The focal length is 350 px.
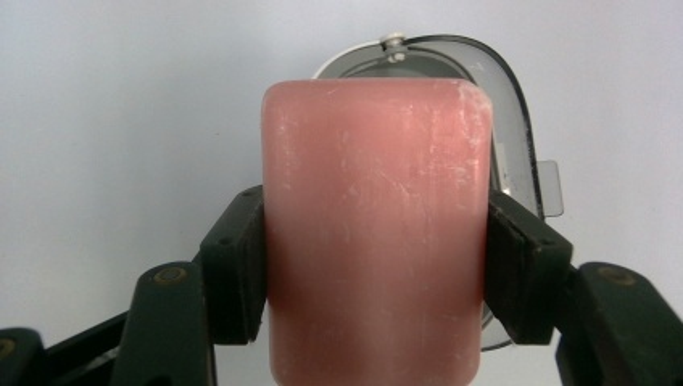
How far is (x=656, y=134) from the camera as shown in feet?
0.634

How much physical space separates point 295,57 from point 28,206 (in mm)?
146

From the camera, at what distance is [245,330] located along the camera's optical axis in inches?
2.80

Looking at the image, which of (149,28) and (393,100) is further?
(149,28)

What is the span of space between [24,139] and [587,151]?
0.931ft

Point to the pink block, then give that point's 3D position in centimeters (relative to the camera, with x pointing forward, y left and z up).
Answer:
(374, 234), at (7.6, -0.7, -0.9)

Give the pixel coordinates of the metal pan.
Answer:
[506,121]

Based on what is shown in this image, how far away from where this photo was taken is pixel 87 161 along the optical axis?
0.543 ft

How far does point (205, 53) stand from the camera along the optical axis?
0.553ft

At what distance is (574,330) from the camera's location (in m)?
0.065

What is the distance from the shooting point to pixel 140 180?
169 mm

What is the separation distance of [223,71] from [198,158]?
0.144 feet

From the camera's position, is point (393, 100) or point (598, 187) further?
point (598, 187)

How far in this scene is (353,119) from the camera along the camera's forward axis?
74mm

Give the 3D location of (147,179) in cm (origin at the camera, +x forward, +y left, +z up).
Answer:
(16.9, 9.4, 0.6)

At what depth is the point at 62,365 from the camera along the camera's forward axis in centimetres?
6.0

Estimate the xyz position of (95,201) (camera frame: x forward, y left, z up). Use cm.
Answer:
(16.7, 11.8, -0.4)
